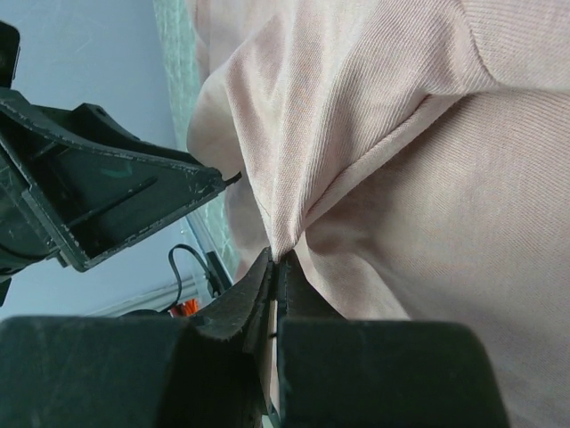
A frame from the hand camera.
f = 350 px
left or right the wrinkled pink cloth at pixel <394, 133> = right
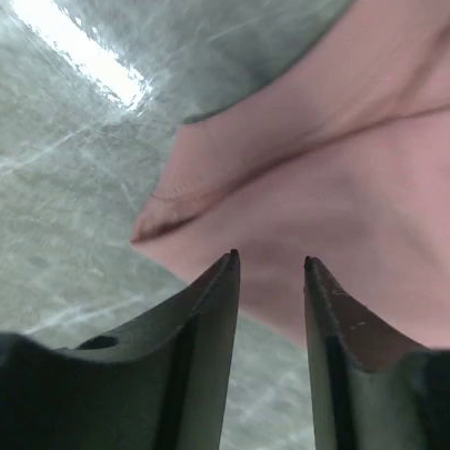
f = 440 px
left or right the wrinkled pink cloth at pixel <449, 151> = right
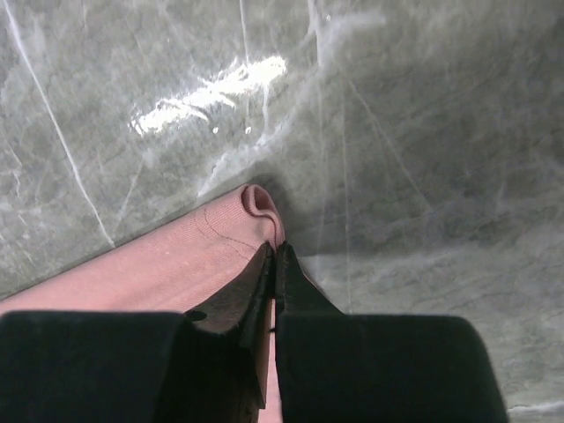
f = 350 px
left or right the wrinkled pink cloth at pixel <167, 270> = left
